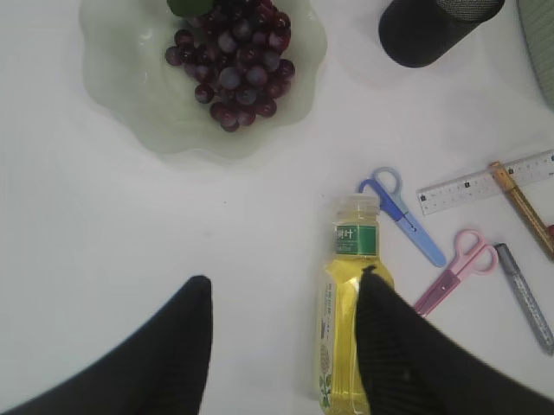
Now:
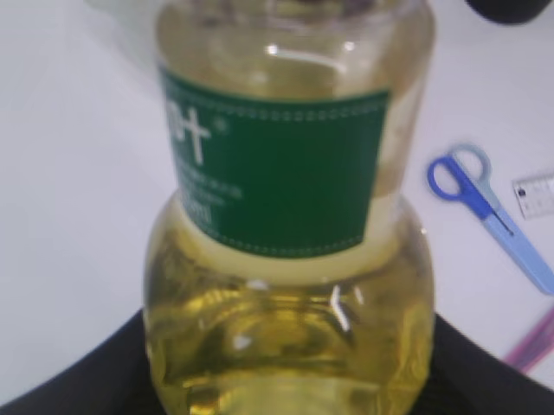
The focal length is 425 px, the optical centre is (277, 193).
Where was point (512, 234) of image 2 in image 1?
[415, 230]
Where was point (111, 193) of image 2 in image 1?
[127, 232]
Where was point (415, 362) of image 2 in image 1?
on the gripper
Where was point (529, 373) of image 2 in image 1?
[426, 319]
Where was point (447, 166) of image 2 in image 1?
[372, 184]
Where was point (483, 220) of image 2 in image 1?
[397, 221]
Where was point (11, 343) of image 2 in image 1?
[75, 351]
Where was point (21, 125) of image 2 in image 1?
[42, 185]
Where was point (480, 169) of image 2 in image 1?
[395, 184]
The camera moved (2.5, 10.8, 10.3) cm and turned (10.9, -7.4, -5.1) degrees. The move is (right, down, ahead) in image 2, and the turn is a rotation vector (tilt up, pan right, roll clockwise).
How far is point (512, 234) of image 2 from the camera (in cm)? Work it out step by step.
Match in image 1: (415, 230)
Lens distortion: small
With the camera's turn undone = (415, 230) rotated by (-10.9, 7.4, 5.1) degrees = (478, 334)
Disparity in y = 334 − 234 = 100 px
Pixels from centre = 334 − 193 = 141 px
Depth = (focal length × move down − pixels from centre × move ahead) ÷ disparity = (425 × 10.8 − 141 × 10.3) ÷ 100 = (4590 − 1452.3) ÷ 100 = 3137.7 ÷ 100 = 31.4 cm
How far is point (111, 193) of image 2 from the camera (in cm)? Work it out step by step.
Match in image 1: (127, 232)
Lens distortion: small
With the camera's turn undone = (127, 232) rotated by (-10.9, 7.4, 5.1) degrees = (176, 302)
Disparity in y = 302 − 193 = 109 px
Pixels from centre = 302 − 193 = 109 px
Depth = (focal length × move down − pixels from centre × move ahead) ÷ disparity = (425 × 10.8 − 109 × 10.3) ÷ 109 = (4590 − 1122.7) ÷ 109 = 3467.3 ÷ 109 = 31.8 cm
